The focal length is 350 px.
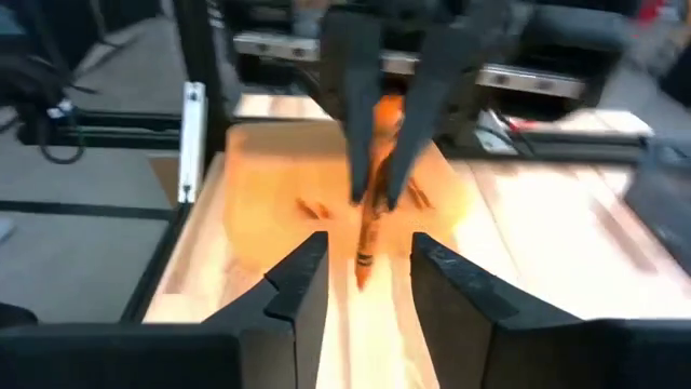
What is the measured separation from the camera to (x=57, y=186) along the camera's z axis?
5.097 feet

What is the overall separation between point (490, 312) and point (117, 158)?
2.031m

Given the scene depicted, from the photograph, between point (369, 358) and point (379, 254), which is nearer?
point (369, 358)

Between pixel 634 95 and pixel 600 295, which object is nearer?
pixel 600 295

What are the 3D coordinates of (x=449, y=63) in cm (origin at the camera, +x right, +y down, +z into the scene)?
(4.3, -5.2, 14.1)

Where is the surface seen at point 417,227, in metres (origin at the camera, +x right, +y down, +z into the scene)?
(0.076, 0.036, 0.360)

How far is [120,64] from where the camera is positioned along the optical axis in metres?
2.604

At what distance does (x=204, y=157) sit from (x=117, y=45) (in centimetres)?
312.5

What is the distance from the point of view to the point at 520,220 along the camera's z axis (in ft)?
1.446

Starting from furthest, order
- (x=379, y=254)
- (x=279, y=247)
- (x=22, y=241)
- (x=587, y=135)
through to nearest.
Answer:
(x=22, y=241) → (x=587, y=135) → (x=379, y=254) → (x=279, y=247)

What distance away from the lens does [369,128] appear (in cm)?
13.7

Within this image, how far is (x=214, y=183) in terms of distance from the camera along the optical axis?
45.7 cm

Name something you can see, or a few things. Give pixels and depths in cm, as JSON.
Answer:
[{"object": "orange bin", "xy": [323, 205], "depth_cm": 43.5}]

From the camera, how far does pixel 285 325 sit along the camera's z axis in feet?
0.186

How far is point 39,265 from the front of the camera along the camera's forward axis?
126.3 cm

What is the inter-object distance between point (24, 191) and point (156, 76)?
1.265m

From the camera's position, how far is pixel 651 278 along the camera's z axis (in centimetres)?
38.2

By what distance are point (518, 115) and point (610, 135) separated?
0.539 m
